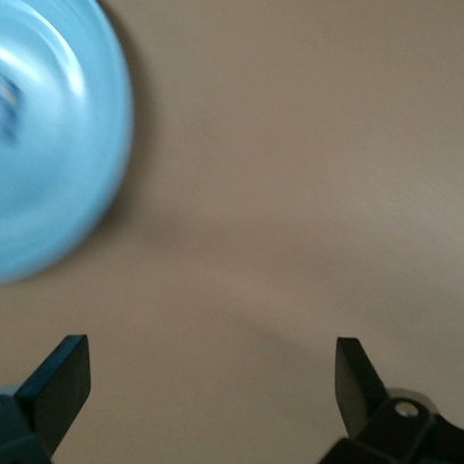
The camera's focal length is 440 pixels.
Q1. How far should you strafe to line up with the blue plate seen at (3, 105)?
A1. left: 128mm

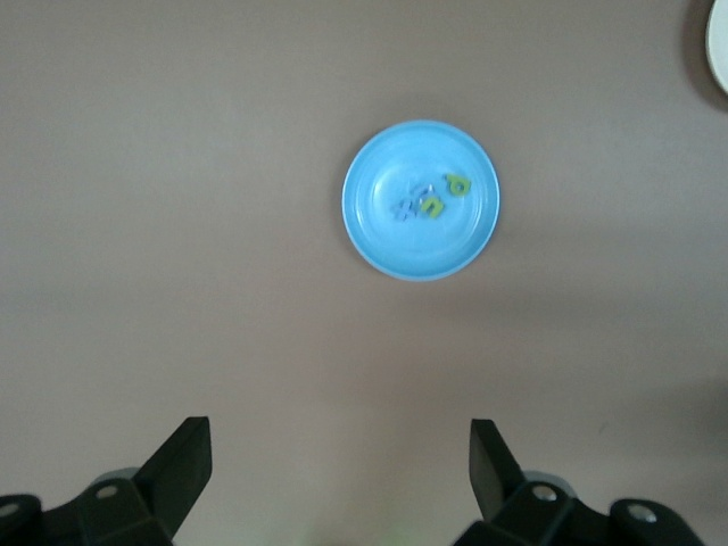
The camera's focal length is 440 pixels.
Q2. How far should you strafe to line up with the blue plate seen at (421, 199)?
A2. right: 79mm

